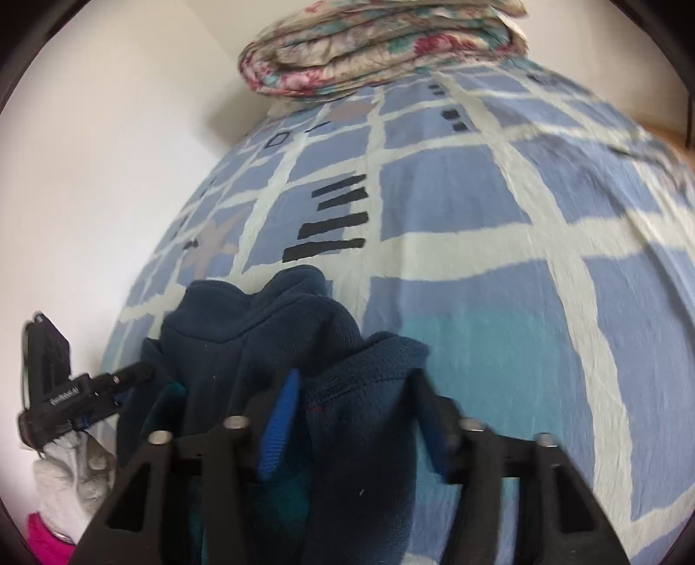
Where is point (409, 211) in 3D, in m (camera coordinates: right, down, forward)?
(0.047, -0.071, 0.200)

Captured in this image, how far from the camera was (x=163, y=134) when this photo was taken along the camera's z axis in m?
0.558

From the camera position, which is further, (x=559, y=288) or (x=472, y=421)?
(x=559, y=288)

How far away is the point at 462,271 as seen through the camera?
153 mm

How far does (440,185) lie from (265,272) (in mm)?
171

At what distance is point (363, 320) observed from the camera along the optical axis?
16.5 cm

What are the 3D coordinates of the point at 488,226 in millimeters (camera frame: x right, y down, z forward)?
(94, -51, 161)

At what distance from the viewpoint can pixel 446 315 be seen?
14.3 centimetres

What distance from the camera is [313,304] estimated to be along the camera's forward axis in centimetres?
14.6

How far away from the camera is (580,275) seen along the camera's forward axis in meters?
0.114

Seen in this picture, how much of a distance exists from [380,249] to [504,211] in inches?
3.82

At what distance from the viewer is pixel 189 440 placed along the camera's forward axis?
66 millimetres

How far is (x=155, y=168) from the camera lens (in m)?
0.549

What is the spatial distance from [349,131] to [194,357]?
372 mm

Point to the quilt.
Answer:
[382, 48]

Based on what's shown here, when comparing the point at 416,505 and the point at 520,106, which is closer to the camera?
the point at 416,505

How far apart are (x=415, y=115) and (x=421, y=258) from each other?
10.70 inches

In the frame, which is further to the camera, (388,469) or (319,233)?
(319,233)
